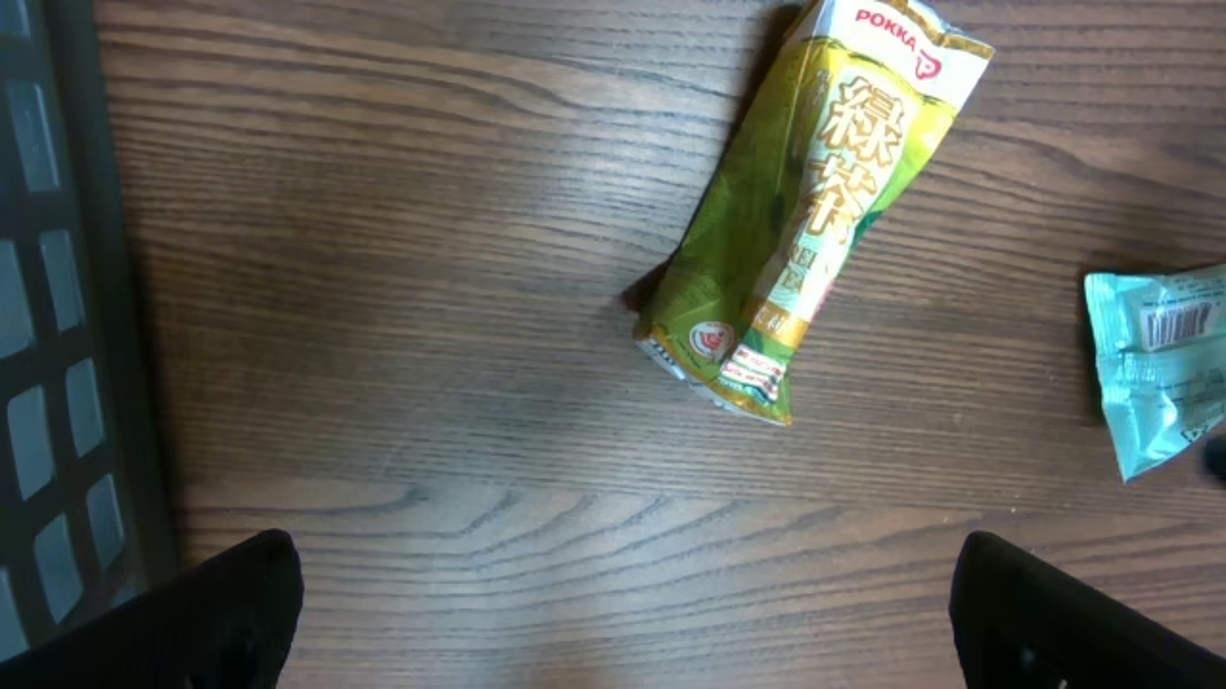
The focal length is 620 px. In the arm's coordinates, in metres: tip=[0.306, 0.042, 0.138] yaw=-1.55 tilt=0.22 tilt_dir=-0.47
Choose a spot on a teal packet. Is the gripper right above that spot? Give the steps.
Teal packet: pixel (1156, 312)
Spot straight below the gripper: (573, 333)
Gap right in the picture ≈ 0.242 m
Gap up in the picture ≈ 0.006 m
Picture right, in the arm's axes = (cos(yaw), sin(yaw)) = (cos(-1.55), sin(-1.55)) = (0.021, -1.000)
Picture up, in the arm's axes = (-sin(yaw), cos(yaw)) = (1.000, 0.021)
Move = gap right · picture right + gap up · picture up = 0.242 · (0.021, -1.000) + 0.006 · (1.000, 0.021) = (0.011, -0.242) m
Goal = tip + move = (0.306, 0.042) + (0.011, -0.242) = (0.317, -0.200) m
Length of the move = √(0.011² + (-0.242)²) = 0.242 m
Lined up (within 0.02 m)? 0.242 ≥ 0.02, so no
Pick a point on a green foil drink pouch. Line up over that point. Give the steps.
Green foil drink pouch: pixel (878, 67)
Spot straight below the gripper: (573, 333)
Gap right in the picture ≈ 0.084 m
Gap up in the picture ≈ 0.088 m
Picture right, in the arm's axes = (cos(yaw), sin(yaw)) = (cos(-1.55), sin(-1.55)) = (0.021, -1.000)
Picture up, in the arm's axes = (-sin(yaw), cos(yaw)) = (1.000, 0.021)
Move = gap right · picture right + gap up · picture up = 0.084 · (0.021, -1.000) + 0.088 · (1.000, 0.021) = (0.090, -0.082) m
Goal = tip + move = (0.306, 0.042) + (0.090, -0.082) = (0.396, -0.040) m
Length of the move = √(0.090² + (-0.082)²) = 0.122 m
Lined up to begin with (within 0.02 m)? 0.122 ≥ 0.02, so no
